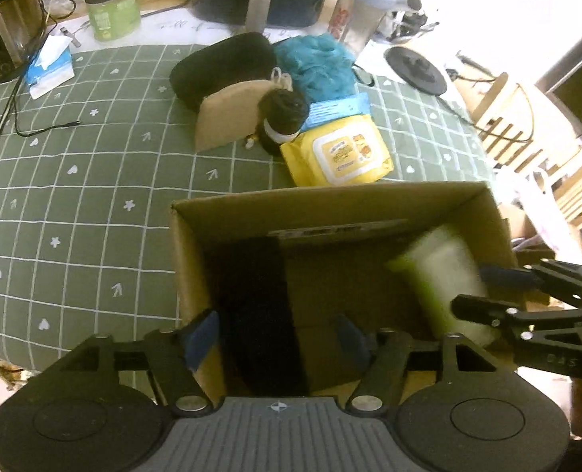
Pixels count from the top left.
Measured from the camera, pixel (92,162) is 12 in away.
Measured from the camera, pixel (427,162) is 17 in away.
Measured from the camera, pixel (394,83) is 19 in away.
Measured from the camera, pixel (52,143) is 11 in away.
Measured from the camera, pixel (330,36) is 13 in away.
